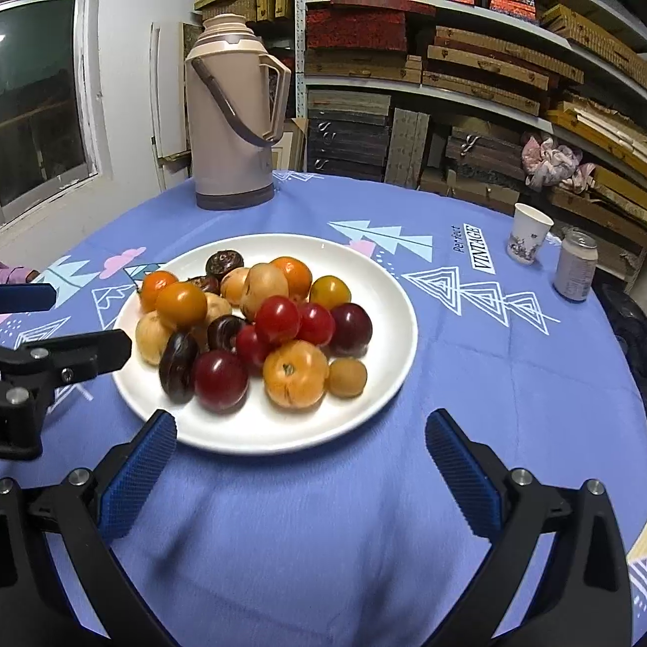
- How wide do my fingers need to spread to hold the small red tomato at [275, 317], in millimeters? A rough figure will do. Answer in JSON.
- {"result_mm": 29}
